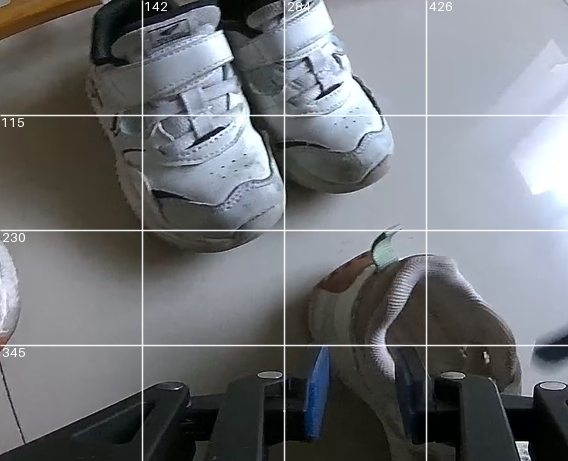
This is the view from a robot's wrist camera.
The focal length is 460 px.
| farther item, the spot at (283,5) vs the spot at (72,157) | The spot at (72,157). |
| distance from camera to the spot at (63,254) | 22.8 cm. |
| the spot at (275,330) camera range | 22.9 cm. |
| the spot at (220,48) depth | 20.2 cm. |
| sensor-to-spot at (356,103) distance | 24.0 cm. |
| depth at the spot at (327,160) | 23.5 cm. |
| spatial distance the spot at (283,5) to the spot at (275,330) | 15.8 cm. |
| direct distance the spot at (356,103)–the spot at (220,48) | 7.9 cm. |
